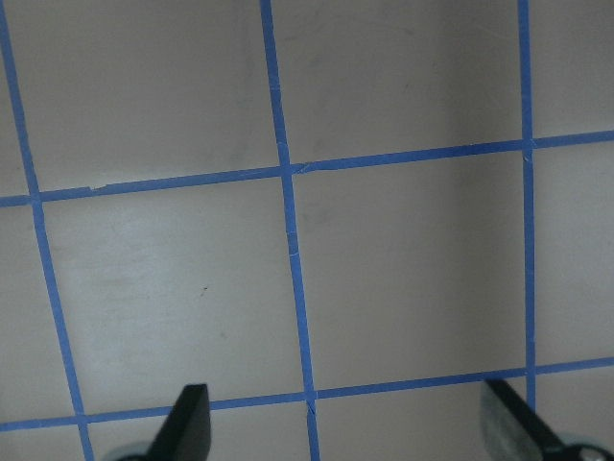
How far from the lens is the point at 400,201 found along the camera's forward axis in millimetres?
445

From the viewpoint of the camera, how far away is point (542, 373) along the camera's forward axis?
0.480 m

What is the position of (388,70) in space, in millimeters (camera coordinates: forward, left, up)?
(424, -75, 152)

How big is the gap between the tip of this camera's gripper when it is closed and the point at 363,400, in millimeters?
348

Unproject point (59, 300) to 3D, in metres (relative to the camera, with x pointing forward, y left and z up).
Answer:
(0.454, 0.254, -0.071)

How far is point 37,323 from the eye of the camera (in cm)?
45.7

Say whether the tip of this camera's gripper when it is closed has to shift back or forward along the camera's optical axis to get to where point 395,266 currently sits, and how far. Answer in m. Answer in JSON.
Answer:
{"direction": "forward", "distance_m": 0.296}

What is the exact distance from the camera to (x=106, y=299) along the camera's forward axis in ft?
1.494

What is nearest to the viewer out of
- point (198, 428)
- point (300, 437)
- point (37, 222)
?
point (198, 428)

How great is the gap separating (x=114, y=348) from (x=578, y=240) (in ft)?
1.614

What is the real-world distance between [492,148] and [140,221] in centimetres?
35.5

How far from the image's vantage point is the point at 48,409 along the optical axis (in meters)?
0.474

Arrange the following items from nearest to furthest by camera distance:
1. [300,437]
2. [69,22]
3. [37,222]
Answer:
[69,22]
[37,222]
[300,437]

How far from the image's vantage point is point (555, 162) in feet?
1.451

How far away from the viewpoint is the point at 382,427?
48.7 cm

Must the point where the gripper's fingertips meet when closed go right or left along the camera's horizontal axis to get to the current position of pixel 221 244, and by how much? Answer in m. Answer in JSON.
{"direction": "left", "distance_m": 0.100}

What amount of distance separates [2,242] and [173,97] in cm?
22.5

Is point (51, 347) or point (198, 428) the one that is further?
point (51, 347)

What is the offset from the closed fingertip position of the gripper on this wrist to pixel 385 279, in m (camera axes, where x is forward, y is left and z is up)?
(0.299, -0.067, 0.007)

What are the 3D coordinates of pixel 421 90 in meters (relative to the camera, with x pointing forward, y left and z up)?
(0.428, -0.108, 0.134)

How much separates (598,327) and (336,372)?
283mm

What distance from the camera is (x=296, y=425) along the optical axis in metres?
0.484

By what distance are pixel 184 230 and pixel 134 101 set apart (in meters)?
0.131

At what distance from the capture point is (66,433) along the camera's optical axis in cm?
48.0

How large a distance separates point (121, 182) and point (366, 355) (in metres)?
0.305

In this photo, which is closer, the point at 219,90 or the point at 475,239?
the point at 219,90

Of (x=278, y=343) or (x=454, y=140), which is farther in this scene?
(x=278, y=343)
